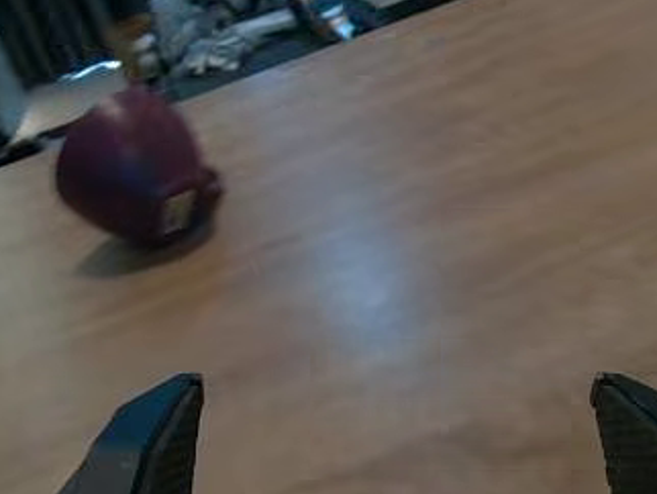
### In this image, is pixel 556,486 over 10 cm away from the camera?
yes

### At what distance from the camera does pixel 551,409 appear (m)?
0.260

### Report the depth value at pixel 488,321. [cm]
31.3

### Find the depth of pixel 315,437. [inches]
11.2

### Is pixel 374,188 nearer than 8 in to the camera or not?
no

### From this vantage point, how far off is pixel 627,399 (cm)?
10.2

